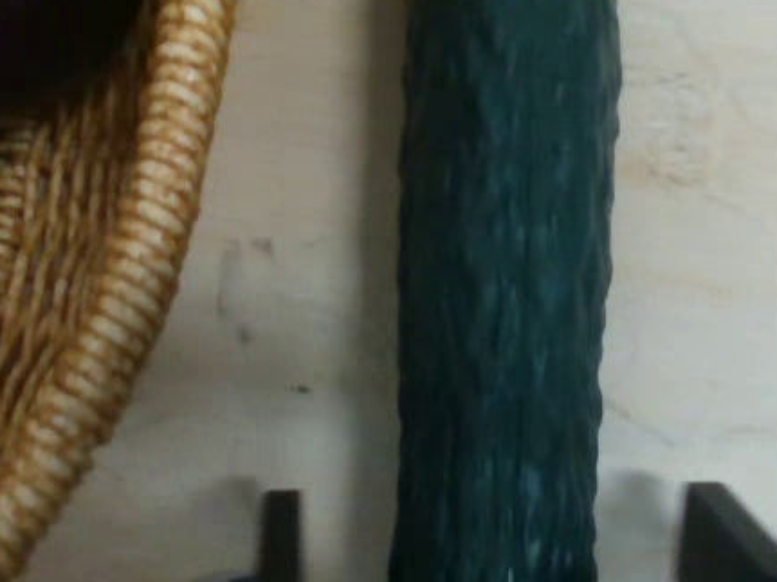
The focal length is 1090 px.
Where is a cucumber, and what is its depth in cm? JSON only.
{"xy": [505, 285], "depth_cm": 18.8}
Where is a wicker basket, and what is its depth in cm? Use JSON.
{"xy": [8, 480], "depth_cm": 13.9}
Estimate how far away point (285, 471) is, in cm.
21.5
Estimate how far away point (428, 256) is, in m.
0.19
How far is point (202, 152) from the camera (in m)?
0.15
